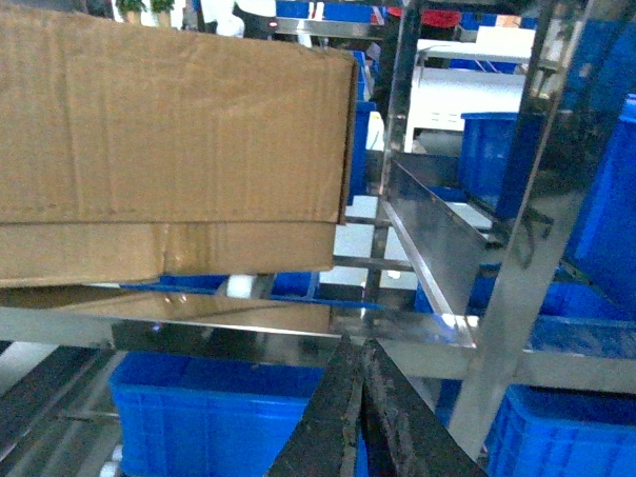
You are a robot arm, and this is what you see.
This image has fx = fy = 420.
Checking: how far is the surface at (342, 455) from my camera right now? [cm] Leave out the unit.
6.3
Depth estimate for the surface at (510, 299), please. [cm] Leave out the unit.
30.0
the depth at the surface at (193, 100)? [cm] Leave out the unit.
32.4
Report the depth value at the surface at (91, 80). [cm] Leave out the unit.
30.2
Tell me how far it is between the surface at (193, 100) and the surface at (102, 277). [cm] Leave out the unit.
16.3
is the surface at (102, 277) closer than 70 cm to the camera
Yep
